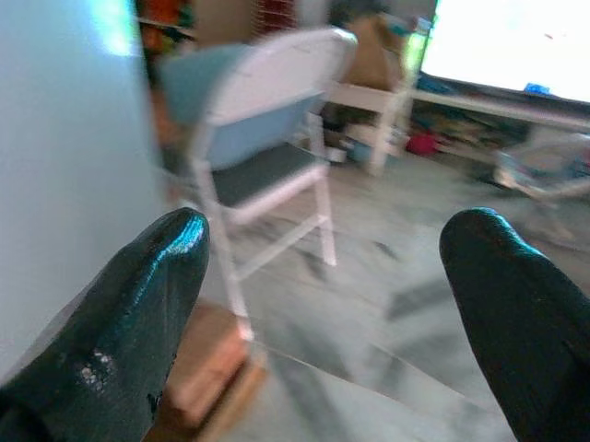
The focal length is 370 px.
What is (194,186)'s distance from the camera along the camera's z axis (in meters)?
0.82

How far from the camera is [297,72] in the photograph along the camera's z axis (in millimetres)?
801

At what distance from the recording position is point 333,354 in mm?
972

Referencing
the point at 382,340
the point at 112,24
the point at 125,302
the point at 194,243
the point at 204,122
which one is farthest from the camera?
the point at 382,340

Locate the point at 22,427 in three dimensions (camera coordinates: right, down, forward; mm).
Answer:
(-49, 38, 67)

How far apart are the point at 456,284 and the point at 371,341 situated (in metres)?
0.98

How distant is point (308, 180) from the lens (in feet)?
3.29

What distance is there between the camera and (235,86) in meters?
0.68

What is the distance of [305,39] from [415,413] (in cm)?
85.9

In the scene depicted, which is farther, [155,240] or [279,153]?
[279,153]

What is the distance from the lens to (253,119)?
834mm

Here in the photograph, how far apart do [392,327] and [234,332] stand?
1.576 ft

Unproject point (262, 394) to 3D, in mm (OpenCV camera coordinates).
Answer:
(-78, 417, 878)

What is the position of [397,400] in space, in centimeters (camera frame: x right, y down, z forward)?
(24.3, 43.3, 88.4)

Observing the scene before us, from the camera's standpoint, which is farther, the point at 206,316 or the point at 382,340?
the point at 382,340

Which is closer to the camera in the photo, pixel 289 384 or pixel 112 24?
pixel 112 24

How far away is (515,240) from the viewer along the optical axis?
0.268ft

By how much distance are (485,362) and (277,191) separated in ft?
2.72

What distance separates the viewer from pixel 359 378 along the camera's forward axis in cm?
92.1

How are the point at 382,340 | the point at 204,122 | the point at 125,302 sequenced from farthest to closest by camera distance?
the point at 382,340 → the point at 204,122 → the point at 125,302

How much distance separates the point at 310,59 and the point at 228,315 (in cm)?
58.7

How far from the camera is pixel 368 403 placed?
0.87 metres

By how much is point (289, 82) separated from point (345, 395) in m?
0.73
